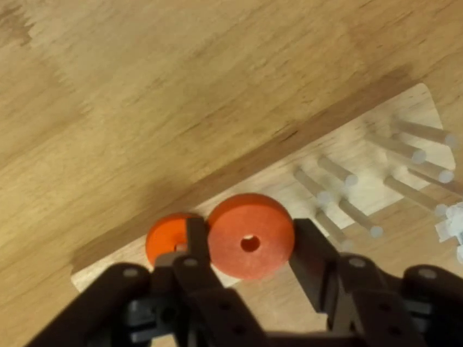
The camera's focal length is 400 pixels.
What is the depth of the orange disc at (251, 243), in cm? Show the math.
Physical size ≈ 3.5 cm
Edge pixels: (250, 193), (252, 278)
Size in pixels = √((252 - 250)² + (278 - 193)²) = 85 px
Distance from the camera = focal length · physical size / size in pixels = 400 · 3.5 / 85 = 16.5 cm
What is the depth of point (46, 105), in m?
0.21
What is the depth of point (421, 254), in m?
0.24
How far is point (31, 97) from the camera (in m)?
0.21
